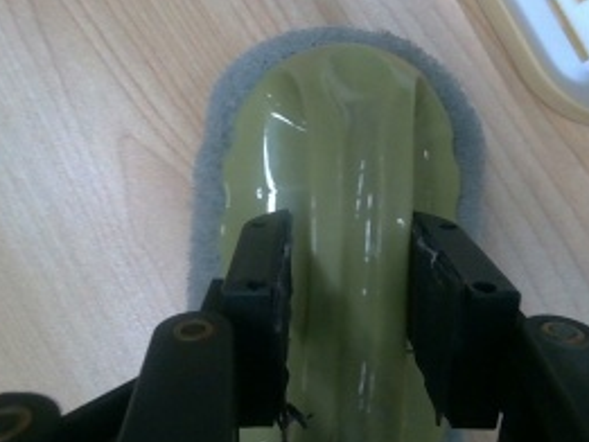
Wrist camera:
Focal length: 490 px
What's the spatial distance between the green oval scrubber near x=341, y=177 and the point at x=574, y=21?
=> 10.5cm
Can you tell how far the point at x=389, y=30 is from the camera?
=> 15.6cm
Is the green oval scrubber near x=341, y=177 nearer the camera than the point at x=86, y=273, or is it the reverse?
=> The green oval scrubber near x=341, y=177
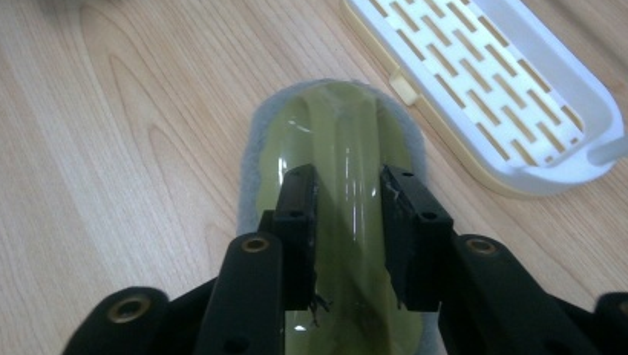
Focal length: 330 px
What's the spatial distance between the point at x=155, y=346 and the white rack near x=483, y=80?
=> 17.8cm
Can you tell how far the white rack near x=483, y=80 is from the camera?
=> 16.8cm
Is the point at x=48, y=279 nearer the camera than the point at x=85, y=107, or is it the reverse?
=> The point at x=48, y=279
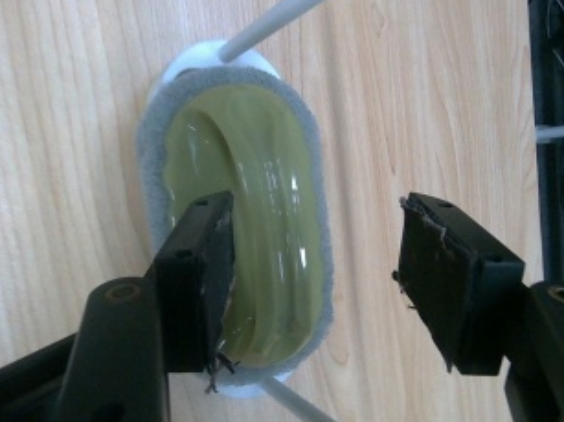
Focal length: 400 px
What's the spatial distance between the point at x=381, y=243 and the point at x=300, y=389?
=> 10.6cm
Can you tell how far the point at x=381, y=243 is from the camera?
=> 26.9cm
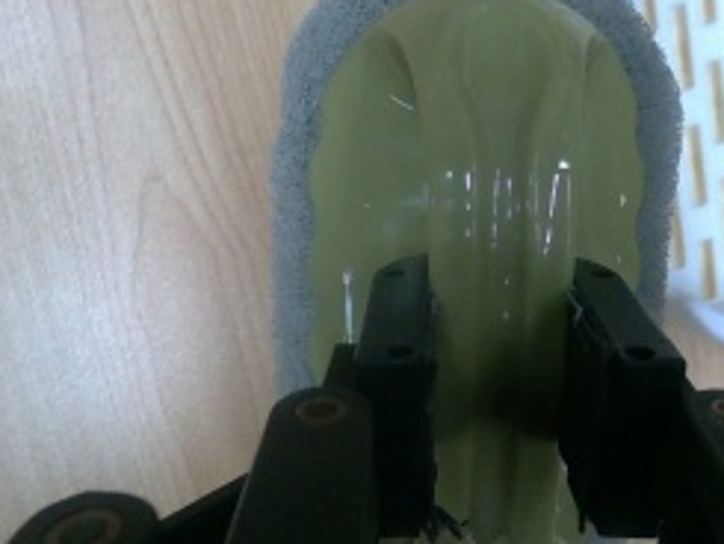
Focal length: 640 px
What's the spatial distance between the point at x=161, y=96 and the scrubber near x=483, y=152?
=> 9.9cm
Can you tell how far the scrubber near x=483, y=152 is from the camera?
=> 9.0cm
